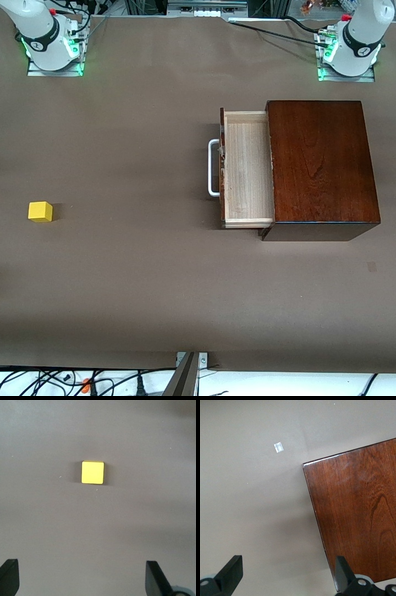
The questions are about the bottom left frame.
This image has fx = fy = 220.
The yellow block near x=92, y=472 has a width of 5.2 cm.
In this image, the depth of the yellow block near x=92, y=472 is roughly 50.5 cm.
